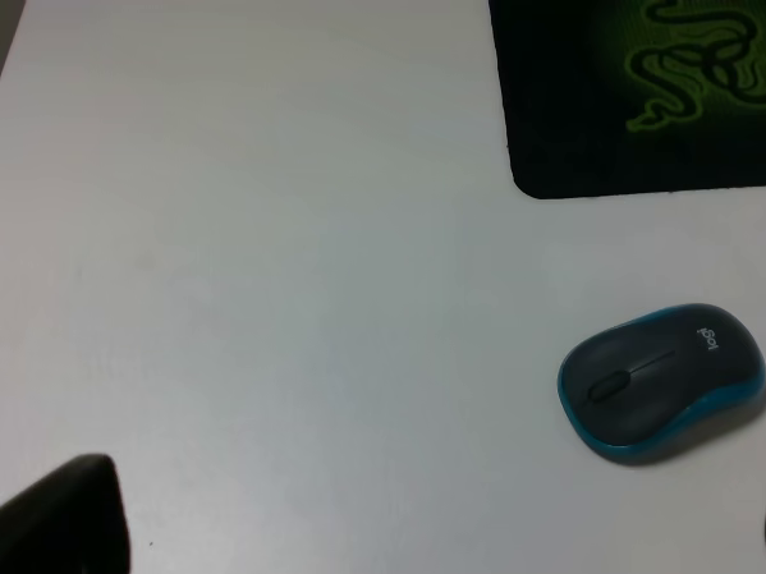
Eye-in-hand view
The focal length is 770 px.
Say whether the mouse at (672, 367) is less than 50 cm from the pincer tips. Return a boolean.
true
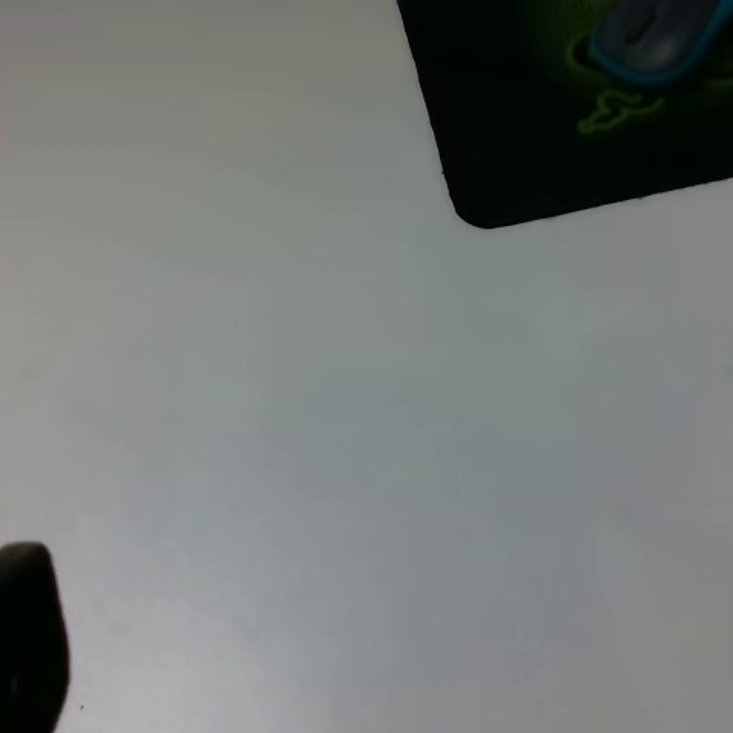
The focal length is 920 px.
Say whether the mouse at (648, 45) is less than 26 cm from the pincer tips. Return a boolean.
false
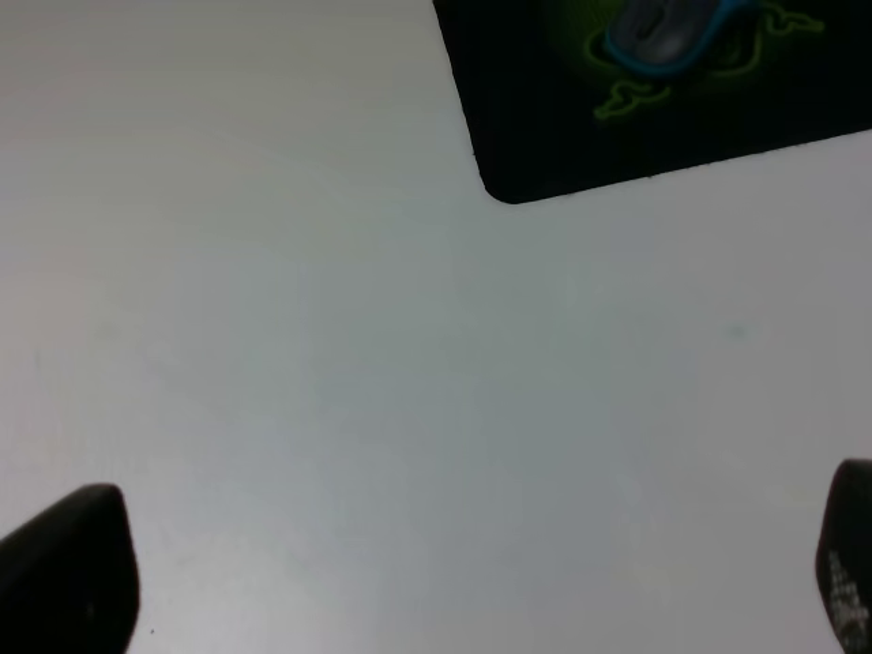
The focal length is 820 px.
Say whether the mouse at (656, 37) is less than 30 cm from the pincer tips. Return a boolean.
false
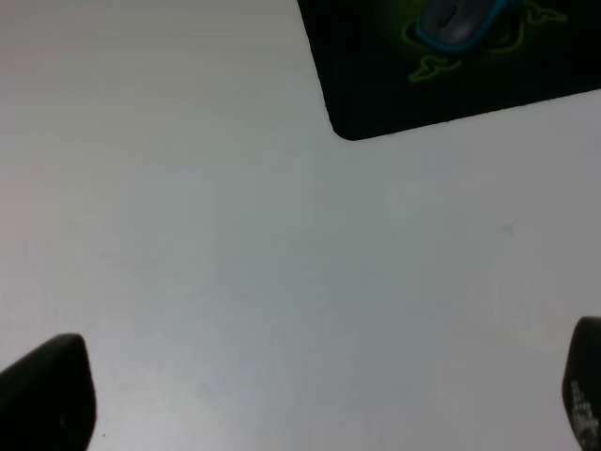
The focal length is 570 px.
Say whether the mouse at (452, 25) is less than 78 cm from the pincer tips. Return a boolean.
true
